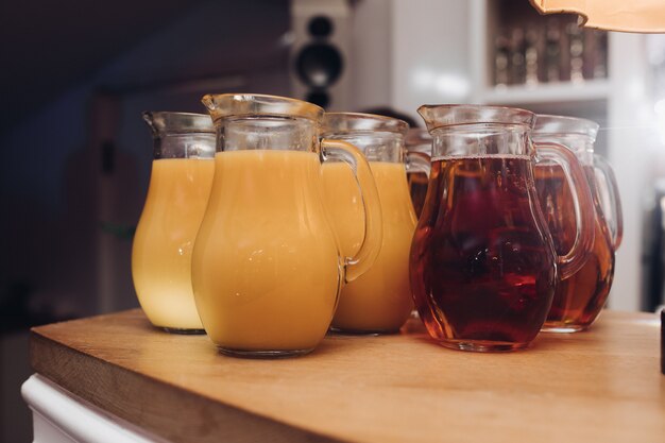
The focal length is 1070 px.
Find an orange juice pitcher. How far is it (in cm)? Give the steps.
Location: (273, 228)
Edges: (269, 356), (279, 97)
Span in the image = sqrt((279 - 269)^2 + (356 - 97)^2) = 259 px
Physical span ≈ 21.4 cm
Distance from the camera = focal length * physical span / span in the image = 1070 * 21.4 / 259 = 88.4 cm
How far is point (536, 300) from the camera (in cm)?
88.1
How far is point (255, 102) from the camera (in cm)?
86.7
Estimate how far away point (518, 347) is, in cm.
90.0
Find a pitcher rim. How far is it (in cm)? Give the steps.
Location: (259, 106)
Edges: (201, 101), (323, 111)
Span in the image = sqrt((323 - 201)^2 + (111 - 101)^2) = 122 px
Physical span ≈ 10.0 cm
Distance from the camera = focal length * physical span / span in the image = 1070 * 10.0 / 122 = 87.7 cm
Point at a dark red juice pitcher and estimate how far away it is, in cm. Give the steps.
Location: (489, 231)
Edges: (487, 350), (489, 107)
Span in the image = sqrt((489 - 487)^2 + (350 - 107)^2) = 243 px
Physical span ≈ 20.3 cm
Distance from the camera = focal length * physical span / span in the image = 1070 * 20.3 / 243 = 89.4 cm
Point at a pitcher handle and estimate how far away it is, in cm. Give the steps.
Location: (368, 205)
Edges: (346, 142), (369, 269)
Span in the image = sqrt((369 - 346)^2 + (269 - 142)^2) = 129 px
Physical span ≈ 11.2 cm
Distance from the camera = focal length * physical span / span in the image = 1070 * 11.2 / 129 = 92.9 cm
